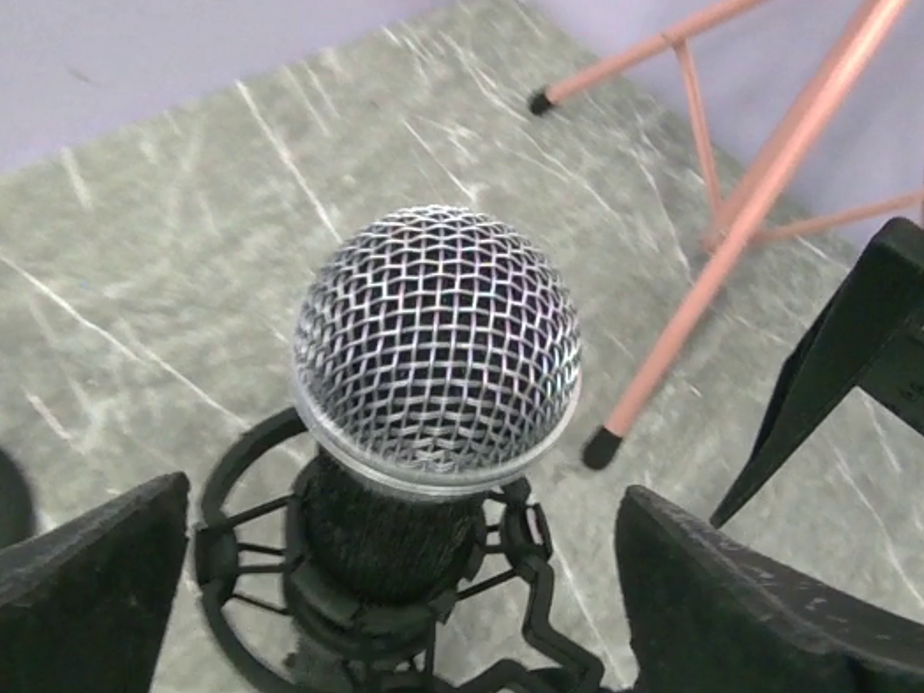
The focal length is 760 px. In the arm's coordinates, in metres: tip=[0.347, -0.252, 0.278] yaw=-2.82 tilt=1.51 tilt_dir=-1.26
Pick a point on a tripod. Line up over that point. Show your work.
Tripod: at (778, 164)
Spot straight below the gripper: (400, 496)
Gap right in the image ≈ 0.214 m
Gap up in the image ≈ 0.279 m
Image right, in the arm's axes = (cos(yaw), sin(yaw)) = (cos(-2.82), sin(-2.82)) = (-0.949, -0.316)
Image up, in the arm's axes = (-sin(yaw), cos(yaw)) = (0.316, -0.949)
Move = gap right * image right + gap up * image up = 0.214 * (-0.949, -0.316) + 0.279 * (0.316, -0.949) = (-0.115, -0.332) m
Target = tip + move = (0.347, -0.252) + (-0.115, -0.332) = (0.232, -0.584) m
Distance to move = sqrt((-0.115)^2 + (-0.332)^2) = 0.351 m
Lined up already (within 0.02 m)? 0.351 >= 0.02, so no
